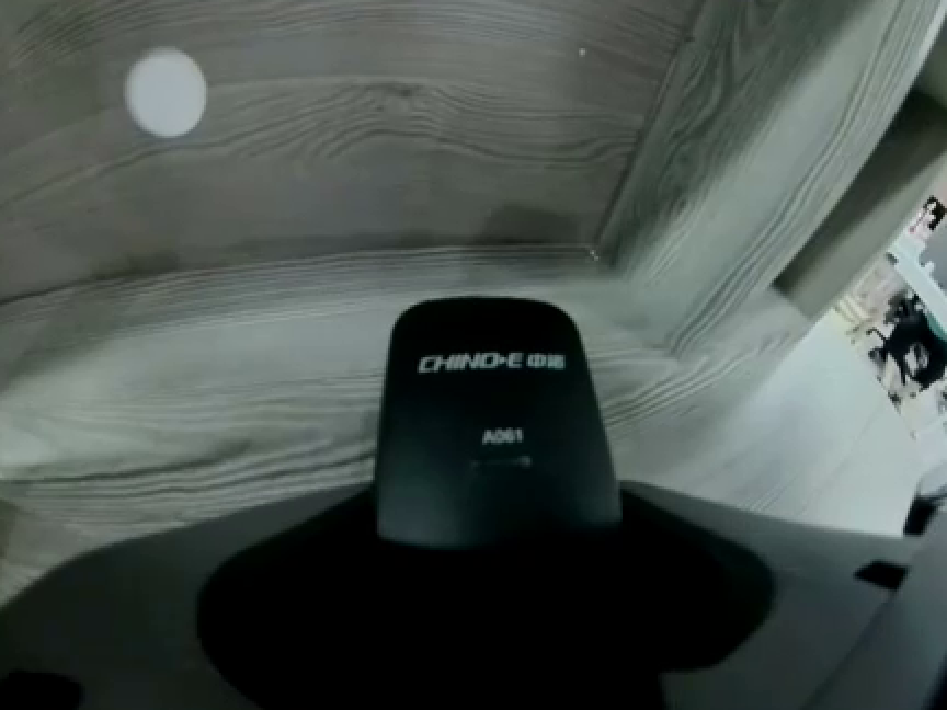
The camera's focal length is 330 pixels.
**To grasp the black telephone, what opening width is needed? (Unit: millimetres) Just the number.**
64

**depth of the black telephone
(Unit: millimetres) Just the number.**
86

